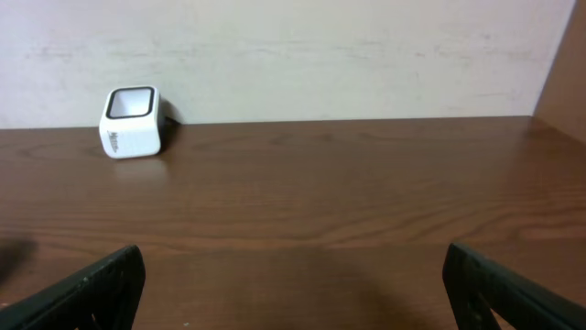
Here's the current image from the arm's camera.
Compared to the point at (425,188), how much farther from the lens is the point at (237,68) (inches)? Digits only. 5.6
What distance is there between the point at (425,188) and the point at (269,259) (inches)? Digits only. 9.2
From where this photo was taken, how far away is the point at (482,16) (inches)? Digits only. 19.9
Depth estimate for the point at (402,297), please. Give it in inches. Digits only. 10.4
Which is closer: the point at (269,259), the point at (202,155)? point at (269,259)
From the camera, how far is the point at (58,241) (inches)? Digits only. 13.0
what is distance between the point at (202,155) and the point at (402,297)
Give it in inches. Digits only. 14.1
